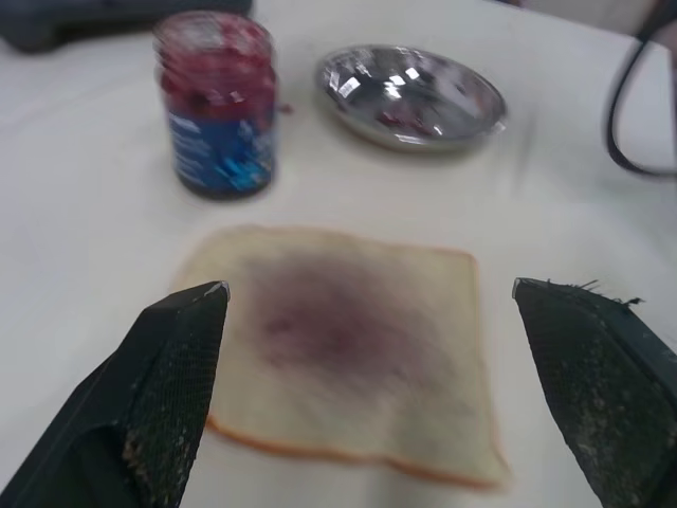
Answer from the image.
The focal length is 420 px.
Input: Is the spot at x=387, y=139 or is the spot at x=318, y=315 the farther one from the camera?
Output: The spot at x=387, y=139.
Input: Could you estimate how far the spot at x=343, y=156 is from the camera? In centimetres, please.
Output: Roughly 27.7 cm.
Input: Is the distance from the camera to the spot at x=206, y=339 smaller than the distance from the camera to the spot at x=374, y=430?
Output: Yes.
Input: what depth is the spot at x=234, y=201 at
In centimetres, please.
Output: Roughly 23.3 cm.
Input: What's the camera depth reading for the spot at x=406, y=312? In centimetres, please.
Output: Roughly 18.1 cm.
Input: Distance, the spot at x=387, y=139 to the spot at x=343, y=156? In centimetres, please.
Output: Roughly 3.1 cm.
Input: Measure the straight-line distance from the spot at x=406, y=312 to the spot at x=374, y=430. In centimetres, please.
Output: Roughly 5.4 cm.
